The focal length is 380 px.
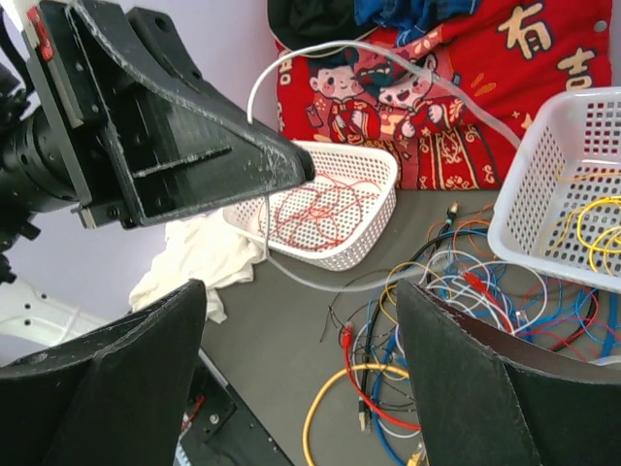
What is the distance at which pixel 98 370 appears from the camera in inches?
2.77

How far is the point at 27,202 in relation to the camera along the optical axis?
23.4 cm

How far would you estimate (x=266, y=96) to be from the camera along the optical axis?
0.90 m

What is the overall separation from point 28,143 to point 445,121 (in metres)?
0.52

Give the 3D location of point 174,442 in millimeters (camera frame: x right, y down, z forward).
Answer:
(-40, 61, 112)

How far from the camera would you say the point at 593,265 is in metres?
0.47

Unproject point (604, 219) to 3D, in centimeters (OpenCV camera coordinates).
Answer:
(38.8, -2.1, 49.5)

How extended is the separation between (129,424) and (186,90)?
134mm

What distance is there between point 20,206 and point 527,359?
0.29m

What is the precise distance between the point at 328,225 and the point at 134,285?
0.46 metres

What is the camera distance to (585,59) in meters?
0.51

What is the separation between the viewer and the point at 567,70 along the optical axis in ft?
1.67

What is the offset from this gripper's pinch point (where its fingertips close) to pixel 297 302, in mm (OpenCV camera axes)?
(-19, 96, 519)

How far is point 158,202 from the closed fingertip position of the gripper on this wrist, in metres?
0.08

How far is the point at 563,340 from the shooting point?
449mm

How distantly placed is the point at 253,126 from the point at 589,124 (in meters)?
0.55

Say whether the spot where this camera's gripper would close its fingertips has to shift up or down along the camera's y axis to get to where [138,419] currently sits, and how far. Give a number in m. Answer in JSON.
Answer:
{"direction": "down", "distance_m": 0.022}

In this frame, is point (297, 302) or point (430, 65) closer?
point (430, 65)

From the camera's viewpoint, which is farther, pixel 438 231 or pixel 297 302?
pixel 297 302

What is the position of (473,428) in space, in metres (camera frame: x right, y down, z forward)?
(0.035, 0.042, 0.081)

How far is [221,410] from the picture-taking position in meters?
0.59

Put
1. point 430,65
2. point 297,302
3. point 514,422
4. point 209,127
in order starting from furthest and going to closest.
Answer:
point 297,302 → point 430,65 → point 209,127 → point 514,422

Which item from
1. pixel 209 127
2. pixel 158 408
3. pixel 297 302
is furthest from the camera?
pixel 297 302

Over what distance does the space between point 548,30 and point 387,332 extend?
0.46 meters

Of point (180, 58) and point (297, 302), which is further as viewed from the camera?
point (297, 302)

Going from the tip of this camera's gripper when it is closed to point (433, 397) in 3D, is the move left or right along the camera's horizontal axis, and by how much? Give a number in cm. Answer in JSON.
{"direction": "right", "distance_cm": 3.8}

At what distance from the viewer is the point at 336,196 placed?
775 mm
